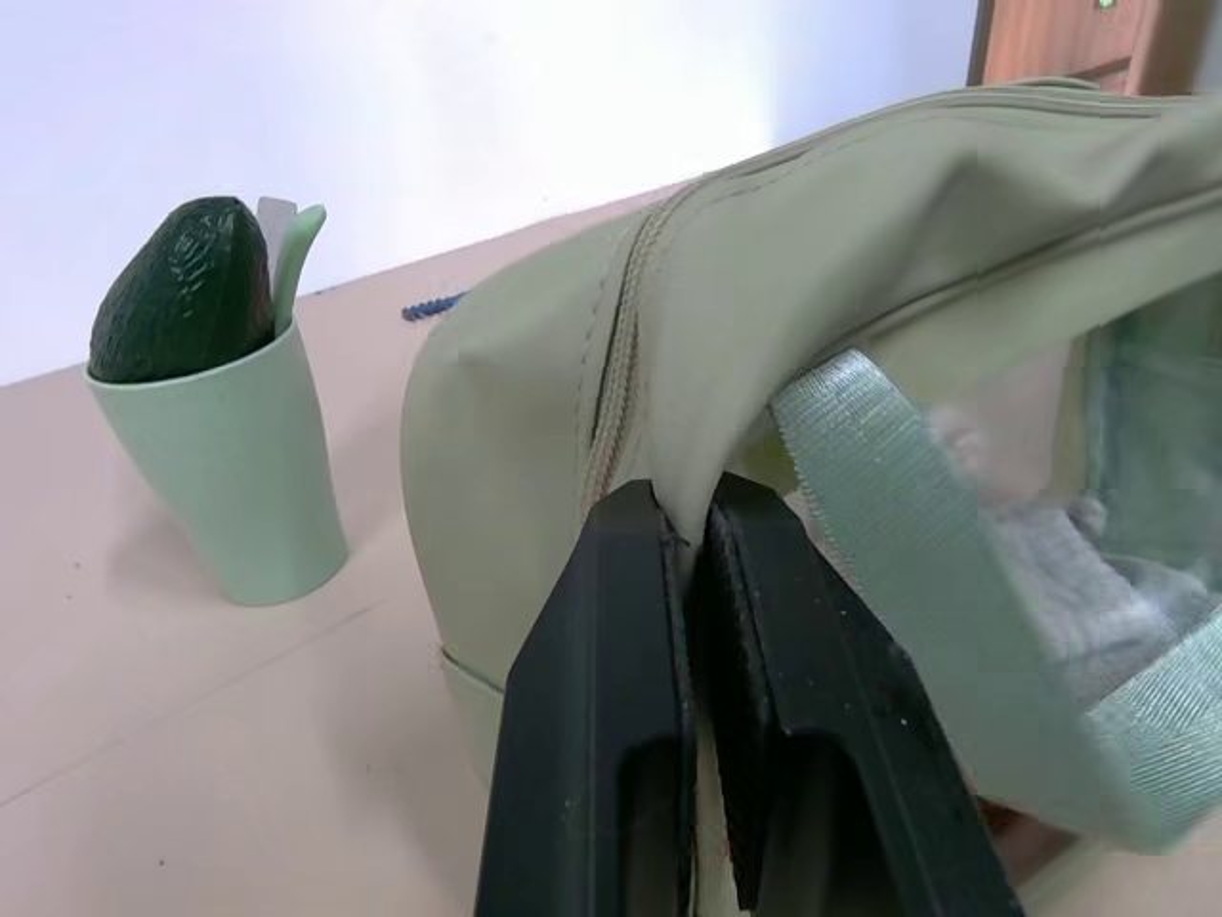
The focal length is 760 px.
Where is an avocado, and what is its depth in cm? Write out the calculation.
Pixel: (182, 287)
Edges: (170, 213), (182, 375)
Size in the image = sqrt((182 - 170)**2 + (375 - 213)**2) = 162 px
Actual size ~ 5.3 cm
Distance from the camera = focal length * actual size / size in the image = 760 * 5.3 / 162 = 24.9 cm
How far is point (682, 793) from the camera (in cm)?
6.1
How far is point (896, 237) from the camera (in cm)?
10.4
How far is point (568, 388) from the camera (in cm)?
11.6
